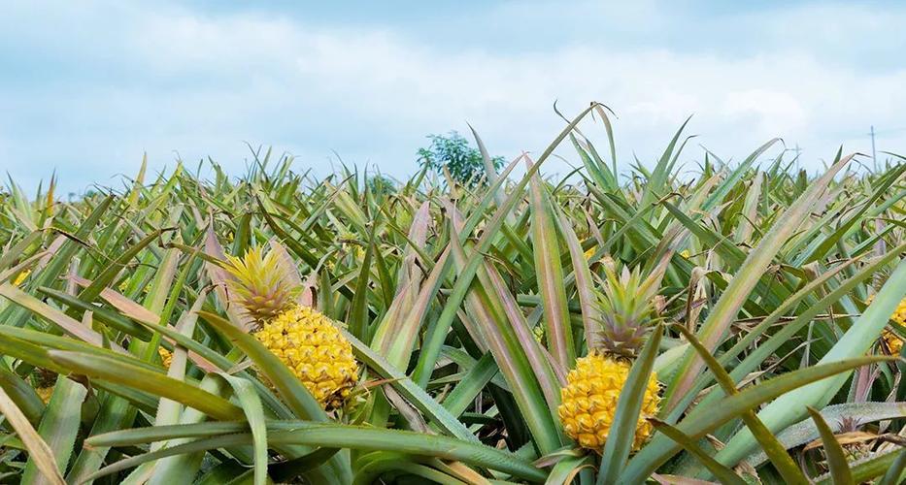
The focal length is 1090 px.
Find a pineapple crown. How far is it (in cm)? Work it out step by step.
Pixel: (626, 307)
Endpoints: (618, 355), (635, 268)
Apparent size = sqrt((635 - 618)^2 + (355 - 268)^2) = 89 px
Actual size ≈ 12.2 cm
Depth = focal length * actual size / apparent size = 1090 * 12.2 / 89 = 149.4 cm
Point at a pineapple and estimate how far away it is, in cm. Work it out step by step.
Pixel: (612, 363)
Endpoints: (588, 448), (637, 272)
Apparent size = sqrt((637 - 588)^2 + (448 - 272)^2) = 183 px
Actual size ≈ 24.8 cm
Depth = focal length * actual size / apparent size = 1090 * 24.8 / 183 = 147.7 cm
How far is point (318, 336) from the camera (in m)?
1.515
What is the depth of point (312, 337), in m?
1.517
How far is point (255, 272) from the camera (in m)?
1.593
